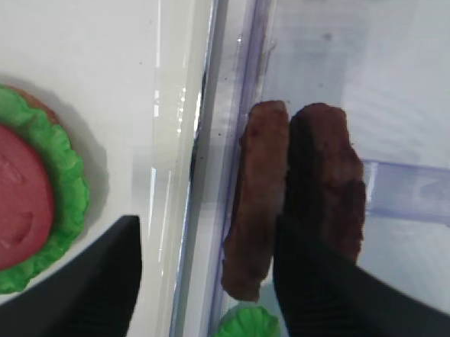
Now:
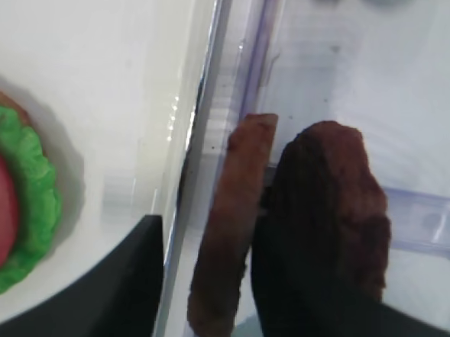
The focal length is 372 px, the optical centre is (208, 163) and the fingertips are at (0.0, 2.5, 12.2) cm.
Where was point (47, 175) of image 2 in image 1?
[76, 166]
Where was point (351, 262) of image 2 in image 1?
[333, 221]
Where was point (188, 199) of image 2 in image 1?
[200, 181]
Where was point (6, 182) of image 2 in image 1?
[42, 173]
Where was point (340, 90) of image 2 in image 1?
[337, 73]
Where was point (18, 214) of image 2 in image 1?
[54, 200]
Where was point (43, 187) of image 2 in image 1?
[73, 176]
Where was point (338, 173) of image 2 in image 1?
[323, 147]
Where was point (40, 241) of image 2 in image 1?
[74, 223]
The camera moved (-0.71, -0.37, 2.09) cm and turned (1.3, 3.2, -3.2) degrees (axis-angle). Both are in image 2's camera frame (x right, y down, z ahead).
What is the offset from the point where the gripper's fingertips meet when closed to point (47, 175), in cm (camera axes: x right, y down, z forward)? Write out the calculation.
Match in image 1: (76, 166)
Lens distortion: small
With the camera's turn undone = (76, 166) rotated by (-1.3, -3.2, 3.2) degrees = (52, 166)
Shift in y = 166 − 175 = -9 px, too small to triangulate
Depth by eye ≈ 16.6 cm
Right of the camera = (x − centre x) × depth ÷ focal length = (47 − 208) × 16.6 ÷ 372 = -7.2 cm
Down from the camera = (y − centre y) × depth ÷ focal length = (175 − 163) × 16.6 ÷ 372 = 0.5 cm
From the fingertips = (right, down, depth) − fingertips = (-7.2, 0.5, 16.6) − (0.0, 2.5, 12.2) = (-7.2, -2.0, 4.4) cm
If I closed now, would that point be between the fingertips? no
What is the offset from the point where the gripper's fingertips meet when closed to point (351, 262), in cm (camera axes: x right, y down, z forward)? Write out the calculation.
Match in image 1: (333, 221)
Lens distortion: small
With the camera's turn undone = (333, 221) rotated by (-1.3, -3.2, 3.2) degrees = (307, 235)
Shift in x = 307 − 351 = -44 px
Pixels from centre = 307 − 208 = 99 px
Depth = (focal length × move right − pixels from centre × move ahead) ÷ shift = (372 × (-0.71) − 99 × 2.09) ÷ (-44) = (-264.12 − 206.91) ÷ (-44) = -471.03 ÷ (-44) = 10.7 cm
Right of the camera = (x − centre x) × depth ÷ focal length = (351 − 208) × 10.7 ÷ 372 = 4.1 cm
Down from the camera = (y − centre y) × depth ÷ focal length = (262 − 163) × 10.7 ÷ 372 = 2.8 cm
From the fingertips = (right, down, depth) − fingertips = (4.1, 2.8, 10.7) − (0.0, 2.5, 12.2) = (4.1, 0.3, -1.5) cm
If I closed now, would that point be between the fingertips? maybe
